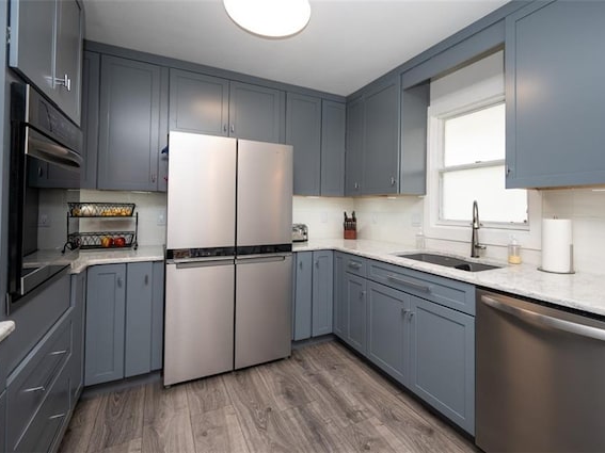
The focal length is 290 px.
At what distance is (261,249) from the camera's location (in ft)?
7.60

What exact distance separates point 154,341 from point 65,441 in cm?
66

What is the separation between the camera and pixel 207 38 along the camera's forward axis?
7.01 feet

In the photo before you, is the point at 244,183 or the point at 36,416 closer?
the point at 36,416

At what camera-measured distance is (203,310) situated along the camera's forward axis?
2.11 metres

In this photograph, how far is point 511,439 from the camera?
1.34 meters

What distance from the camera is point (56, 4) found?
4.04 feet

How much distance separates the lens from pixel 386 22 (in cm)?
192

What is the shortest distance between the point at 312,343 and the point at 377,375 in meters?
0.71

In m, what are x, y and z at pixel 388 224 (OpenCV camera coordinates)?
(0.90, -0.02, 3.07)

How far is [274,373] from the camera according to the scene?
226 cm

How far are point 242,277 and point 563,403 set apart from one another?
1.87 m

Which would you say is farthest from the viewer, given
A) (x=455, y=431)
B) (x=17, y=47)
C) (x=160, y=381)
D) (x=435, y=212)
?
(x=435, y=212)

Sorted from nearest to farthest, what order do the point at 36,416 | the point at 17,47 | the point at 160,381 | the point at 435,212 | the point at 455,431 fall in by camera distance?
the point at 17,47
the point at 36,416
the point at 455,431
the point at 160,381
the point at 435,212

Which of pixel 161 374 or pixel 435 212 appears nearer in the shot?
pixel 161 374

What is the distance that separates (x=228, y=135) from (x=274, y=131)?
46 centimetres

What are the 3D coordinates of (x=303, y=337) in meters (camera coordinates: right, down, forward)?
(0.01, 1.01, 2.67)

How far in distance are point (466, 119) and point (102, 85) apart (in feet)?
9.40

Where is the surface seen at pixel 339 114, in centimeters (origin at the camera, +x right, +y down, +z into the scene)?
(41, -122, 321)

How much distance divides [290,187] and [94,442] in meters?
1.98

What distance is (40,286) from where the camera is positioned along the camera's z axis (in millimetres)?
1118

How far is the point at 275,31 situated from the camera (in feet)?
4.67

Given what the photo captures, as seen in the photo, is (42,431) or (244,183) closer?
(42,431)
